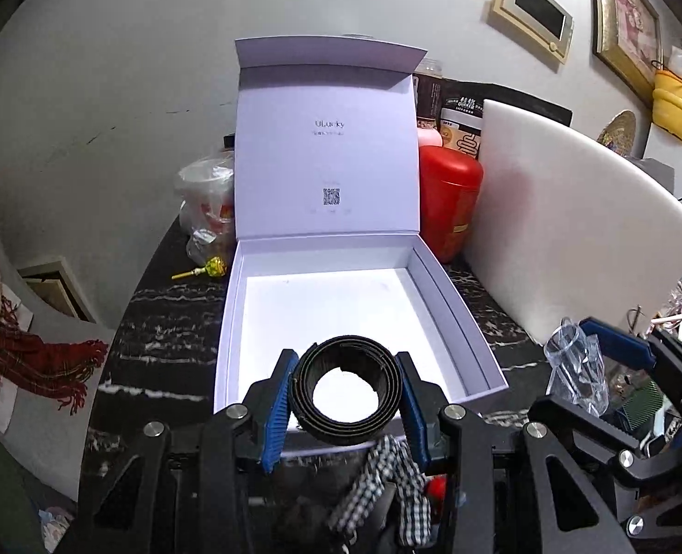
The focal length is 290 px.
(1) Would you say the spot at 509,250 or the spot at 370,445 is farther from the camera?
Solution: The spot at 509,250.
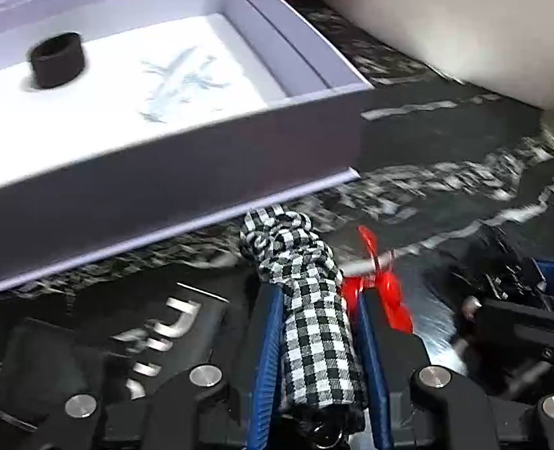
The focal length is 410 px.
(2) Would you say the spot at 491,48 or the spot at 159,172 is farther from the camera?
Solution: The spot at 491,48.
